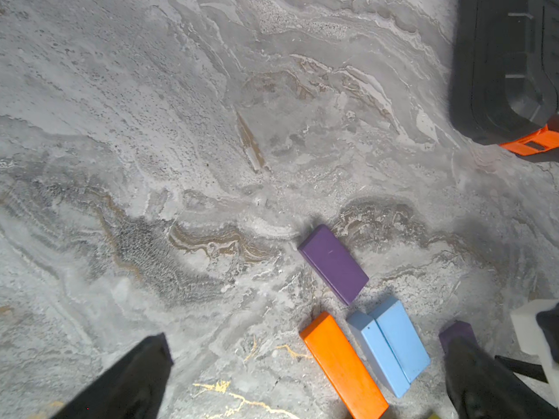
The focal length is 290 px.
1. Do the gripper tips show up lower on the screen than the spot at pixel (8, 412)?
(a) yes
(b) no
(b) no
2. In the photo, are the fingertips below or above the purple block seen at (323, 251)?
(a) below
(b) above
(a) below
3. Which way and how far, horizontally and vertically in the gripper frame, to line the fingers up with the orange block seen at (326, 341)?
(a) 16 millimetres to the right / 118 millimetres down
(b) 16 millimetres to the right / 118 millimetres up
(a) 16 millimetres to the right / 118 millimetres down
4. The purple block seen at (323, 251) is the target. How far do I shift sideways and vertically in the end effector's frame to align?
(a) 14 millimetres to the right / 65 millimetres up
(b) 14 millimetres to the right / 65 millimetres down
(b) 14 millimetres to the right / 65 millimetres down
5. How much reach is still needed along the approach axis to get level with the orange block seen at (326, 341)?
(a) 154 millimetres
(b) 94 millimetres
(b) 94 millimetres
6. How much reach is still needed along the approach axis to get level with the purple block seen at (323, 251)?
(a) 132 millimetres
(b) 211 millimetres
(a) 132 millimetres
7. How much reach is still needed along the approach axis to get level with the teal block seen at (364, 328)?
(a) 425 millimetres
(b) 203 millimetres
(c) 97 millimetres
(c) 97 millimetres
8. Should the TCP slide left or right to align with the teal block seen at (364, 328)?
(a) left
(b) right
(b) right
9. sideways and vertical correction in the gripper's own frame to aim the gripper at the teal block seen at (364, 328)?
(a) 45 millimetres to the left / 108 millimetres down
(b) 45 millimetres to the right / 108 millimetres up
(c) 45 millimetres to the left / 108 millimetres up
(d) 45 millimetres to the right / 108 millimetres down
(d) 45 millimetres to the right / 108 millimetres down
